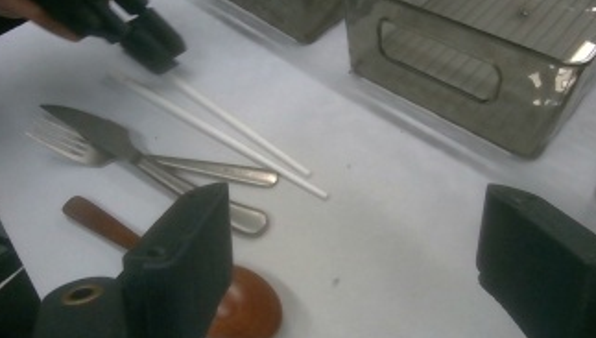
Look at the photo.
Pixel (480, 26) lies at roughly 31 centimetres from the camera.
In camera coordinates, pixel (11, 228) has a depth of 29 centimetres.
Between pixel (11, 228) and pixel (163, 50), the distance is 17 centimetres.
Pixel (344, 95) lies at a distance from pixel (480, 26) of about 13 centimetres.
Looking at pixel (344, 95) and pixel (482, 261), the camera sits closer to pixel (482, 261).
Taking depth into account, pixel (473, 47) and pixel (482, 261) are 15 centimetres apart.
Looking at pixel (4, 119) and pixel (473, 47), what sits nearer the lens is pixel (473, 47).
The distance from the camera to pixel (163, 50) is 32 centimetres.
